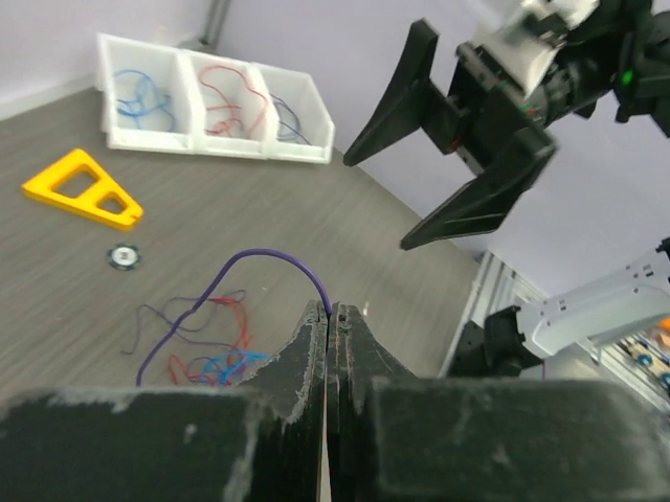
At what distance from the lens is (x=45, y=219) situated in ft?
1.83

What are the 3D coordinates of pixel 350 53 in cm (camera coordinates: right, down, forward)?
(2.9, -36.7, 84.0)

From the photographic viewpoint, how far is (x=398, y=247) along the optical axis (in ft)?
2.70

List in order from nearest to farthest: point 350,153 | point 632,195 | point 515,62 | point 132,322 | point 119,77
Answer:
point 515,62 < point 350,153 < point 132,322 < point 119,77 < point 632,195

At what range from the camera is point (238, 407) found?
0.03 meters

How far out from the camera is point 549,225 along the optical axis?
854mm

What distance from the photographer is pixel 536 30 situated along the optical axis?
0.26 metres

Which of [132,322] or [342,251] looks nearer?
[132,322]

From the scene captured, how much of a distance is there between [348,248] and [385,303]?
113 mm

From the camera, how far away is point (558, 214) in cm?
83.3

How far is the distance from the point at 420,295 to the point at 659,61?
1.696ft

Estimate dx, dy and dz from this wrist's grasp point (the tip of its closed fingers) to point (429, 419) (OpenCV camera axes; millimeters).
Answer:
(7, -7, -117)

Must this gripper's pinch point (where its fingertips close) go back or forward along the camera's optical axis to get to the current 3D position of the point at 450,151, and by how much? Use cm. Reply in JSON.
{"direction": "forward", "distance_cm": 22.6}

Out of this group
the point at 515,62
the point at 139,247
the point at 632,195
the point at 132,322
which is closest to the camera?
the point at 515,62

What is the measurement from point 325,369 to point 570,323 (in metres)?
0.56

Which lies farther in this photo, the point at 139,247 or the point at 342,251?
the point at 342,251

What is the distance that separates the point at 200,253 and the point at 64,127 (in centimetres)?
26.8

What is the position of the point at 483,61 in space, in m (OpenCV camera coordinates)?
(0.102, -0.131, 0.309)

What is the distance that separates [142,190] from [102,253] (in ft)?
0.39

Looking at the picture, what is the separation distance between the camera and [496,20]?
25.5 cm

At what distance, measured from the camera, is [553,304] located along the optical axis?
1.912 feet

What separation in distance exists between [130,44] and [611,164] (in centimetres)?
79.4

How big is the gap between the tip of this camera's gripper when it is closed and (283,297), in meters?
0.51

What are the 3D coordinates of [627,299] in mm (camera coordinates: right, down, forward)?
(336, 56, 510)

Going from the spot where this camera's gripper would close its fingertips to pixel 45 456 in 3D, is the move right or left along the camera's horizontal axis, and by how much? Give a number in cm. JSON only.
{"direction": "left", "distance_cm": 1.9}

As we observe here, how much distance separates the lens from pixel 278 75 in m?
0.83
